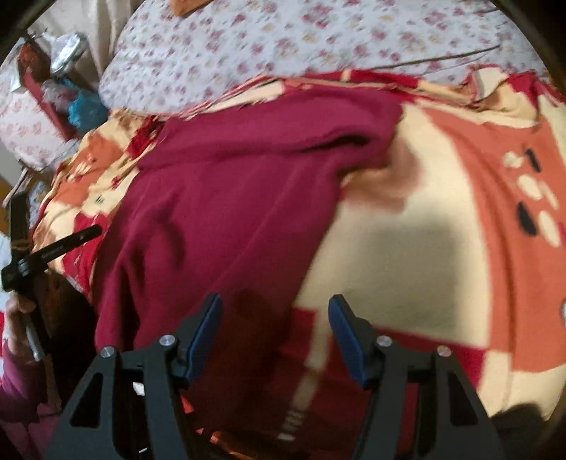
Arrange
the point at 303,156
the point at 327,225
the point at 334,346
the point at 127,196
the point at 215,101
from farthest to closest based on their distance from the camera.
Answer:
the point at 215,101 > the point at 127,196 > the point at 303,156 > the point at 327,225 > the point at 334,346

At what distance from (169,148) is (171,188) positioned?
0.095m

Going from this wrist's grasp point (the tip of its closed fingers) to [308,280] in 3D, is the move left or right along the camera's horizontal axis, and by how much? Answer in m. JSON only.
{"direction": "right", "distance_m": 0.022}

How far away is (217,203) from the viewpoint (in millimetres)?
207

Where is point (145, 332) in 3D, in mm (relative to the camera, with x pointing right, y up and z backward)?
(-127, -90, -174)

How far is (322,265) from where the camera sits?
14.6 cm

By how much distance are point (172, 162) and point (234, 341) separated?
26.2 cm

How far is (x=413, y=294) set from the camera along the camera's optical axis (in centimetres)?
11.8

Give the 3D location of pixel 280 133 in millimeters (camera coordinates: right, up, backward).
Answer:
(7, 117, -215)

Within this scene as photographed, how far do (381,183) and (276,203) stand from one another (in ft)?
0.300

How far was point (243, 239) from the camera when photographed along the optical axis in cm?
17.5

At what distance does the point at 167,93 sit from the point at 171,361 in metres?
0.677

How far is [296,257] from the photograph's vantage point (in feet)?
0.475

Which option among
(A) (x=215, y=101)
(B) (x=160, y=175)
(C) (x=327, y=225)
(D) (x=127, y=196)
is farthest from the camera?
(A) (x=215, y=101)

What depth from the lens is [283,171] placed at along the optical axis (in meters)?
0.197

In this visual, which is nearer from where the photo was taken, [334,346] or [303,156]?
[334,346]

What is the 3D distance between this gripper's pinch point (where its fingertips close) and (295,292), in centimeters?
1.9

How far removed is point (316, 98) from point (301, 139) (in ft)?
0.298

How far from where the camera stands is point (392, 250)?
13.5 centimetres

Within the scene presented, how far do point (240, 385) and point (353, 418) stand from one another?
0.082m

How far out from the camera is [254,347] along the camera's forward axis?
0.433ft

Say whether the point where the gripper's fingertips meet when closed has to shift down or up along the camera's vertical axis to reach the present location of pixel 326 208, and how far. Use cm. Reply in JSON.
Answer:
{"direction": "up", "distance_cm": 6.0}

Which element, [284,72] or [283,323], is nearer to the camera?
[283,323]

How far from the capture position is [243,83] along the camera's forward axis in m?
0.389

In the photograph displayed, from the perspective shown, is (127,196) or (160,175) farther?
(127,196)

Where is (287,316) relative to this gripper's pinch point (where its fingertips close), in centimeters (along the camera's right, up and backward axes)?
(0.8, -1.4, -0.9)

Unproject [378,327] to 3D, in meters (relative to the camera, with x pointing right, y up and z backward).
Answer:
(0.066, -0.054, -0.118)
